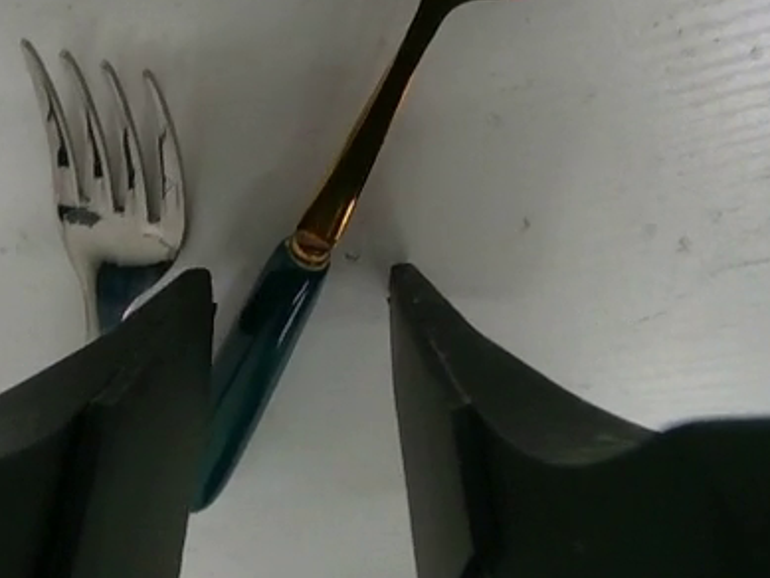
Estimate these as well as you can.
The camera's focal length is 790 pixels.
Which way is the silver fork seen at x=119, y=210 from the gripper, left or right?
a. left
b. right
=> a. left
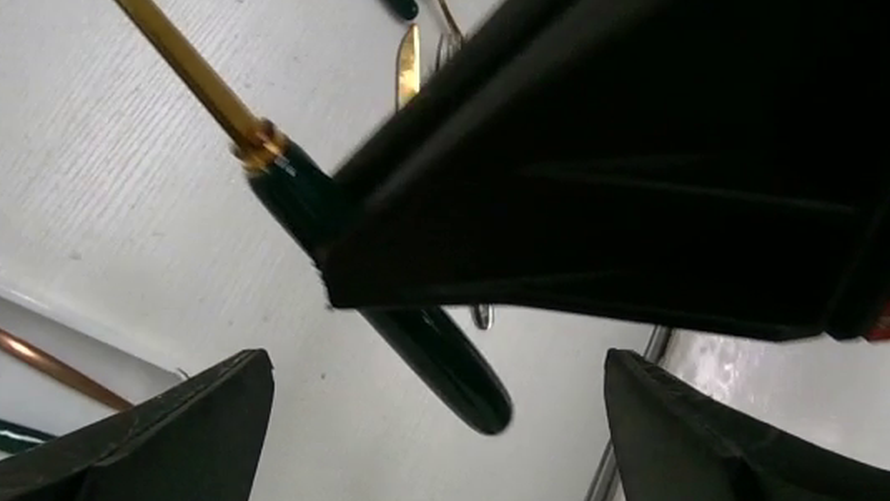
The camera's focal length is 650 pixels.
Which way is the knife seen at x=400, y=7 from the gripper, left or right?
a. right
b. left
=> b. left
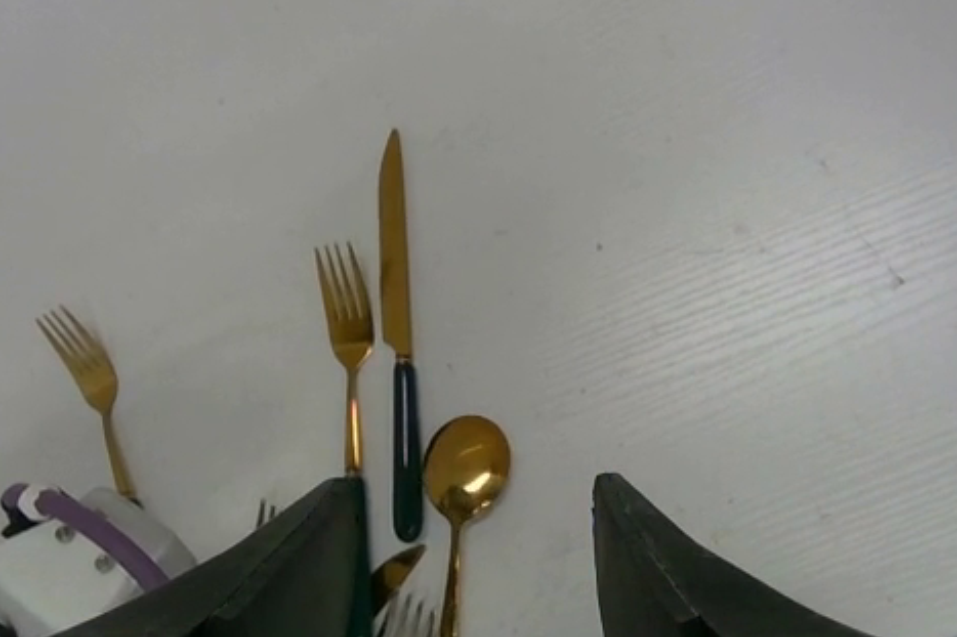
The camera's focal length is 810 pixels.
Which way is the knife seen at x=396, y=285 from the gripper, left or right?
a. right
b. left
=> b. left
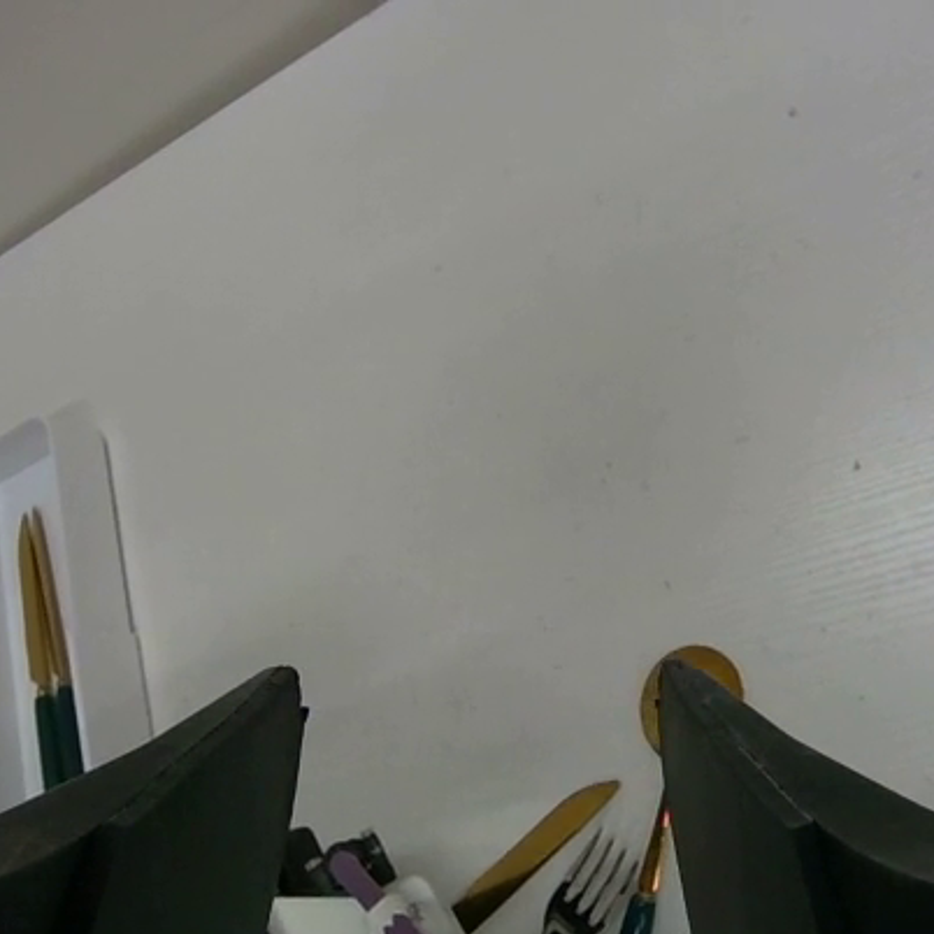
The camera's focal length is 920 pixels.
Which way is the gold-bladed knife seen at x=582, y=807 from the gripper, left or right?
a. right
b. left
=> a. right
